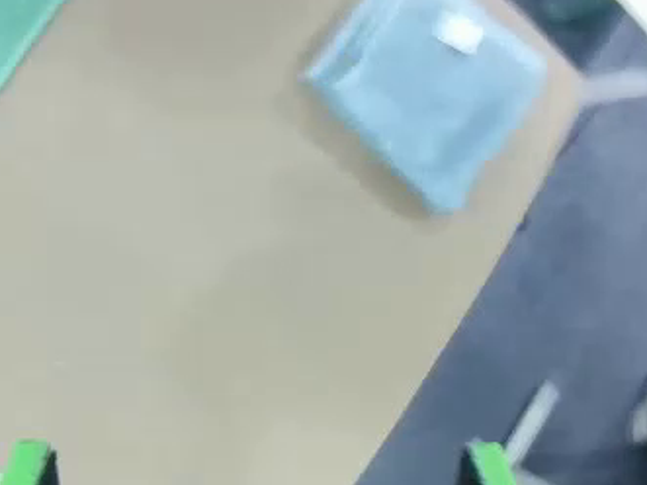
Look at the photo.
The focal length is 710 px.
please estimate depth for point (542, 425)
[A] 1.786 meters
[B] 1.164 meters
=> [A]
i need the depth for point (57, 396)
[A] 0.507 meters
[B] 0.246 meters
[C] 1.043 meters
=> [A]
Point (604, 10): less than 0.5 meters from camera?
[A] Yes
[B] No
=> [B]
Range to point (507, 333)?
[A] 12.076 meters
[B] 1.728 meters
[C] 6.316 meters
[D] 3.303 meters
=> [B]
